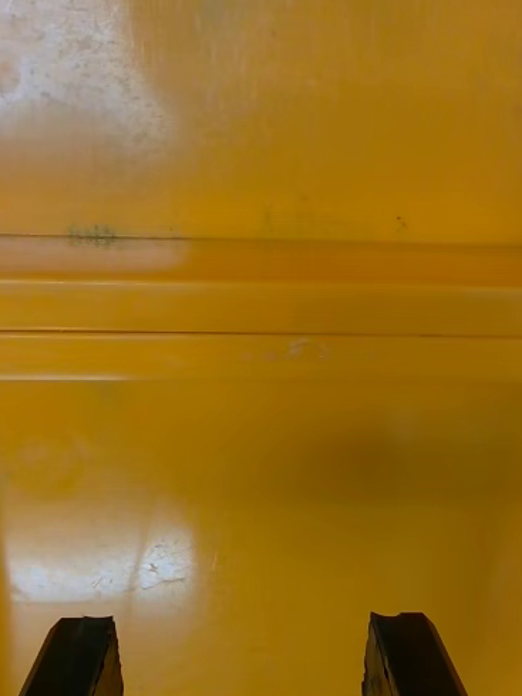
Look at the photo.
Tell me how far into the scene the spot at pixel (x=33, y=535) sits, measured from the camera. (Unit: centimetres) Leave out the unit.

25.1

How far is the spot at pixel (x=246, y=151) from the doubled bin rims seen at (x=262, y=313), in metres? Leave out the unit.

0.080

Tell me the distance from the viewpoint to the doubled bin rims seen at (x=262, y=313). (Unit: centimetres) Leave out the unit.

16.2

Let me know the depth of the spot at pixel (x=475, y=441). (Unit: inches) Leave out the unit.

10.0

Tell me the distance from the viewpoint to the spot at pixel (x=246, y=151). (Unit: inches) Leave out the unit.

8.3

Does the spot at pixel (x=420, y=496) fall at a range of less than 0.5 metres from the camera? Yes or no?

Yes

